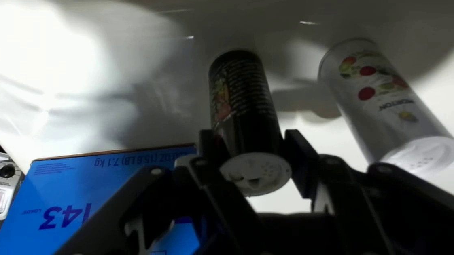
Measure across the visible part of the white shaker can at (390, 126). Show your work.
True span ≈ 9.6 cm
Edge pixels: (327, 51), (430, 172)
Span in the image = √((430 - 327)² + (172 - 51)²) = 159 px
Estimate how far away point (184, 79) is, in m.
0.225
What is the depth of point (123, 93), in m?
0.232
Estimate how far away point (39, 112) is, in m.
0.244
